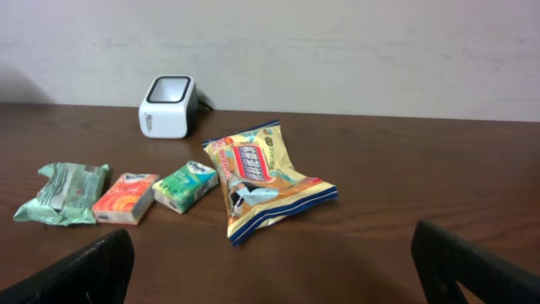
The spot at pixel (102,161) is how far from the camera? Reply in plain English.
=> About 44.3 cm from the camera.
What is the distance between the camera and the spot at pixel (41,127)? Reply in plain English.
=> About 55.6 cm from the camera.
How far from the camera would you say the spot at pixel (224,148) is? Reply in plain English.
=> Around 39.1 cm.
What is the depth value of the spot at pixel (369,81)? Reply in plain English.
=> Roughly 55.8 cm.
What's the z-distance of the spot at pixel (418,133) from the camera? Reply in plain English.
=> Maybe 52.1 cm.
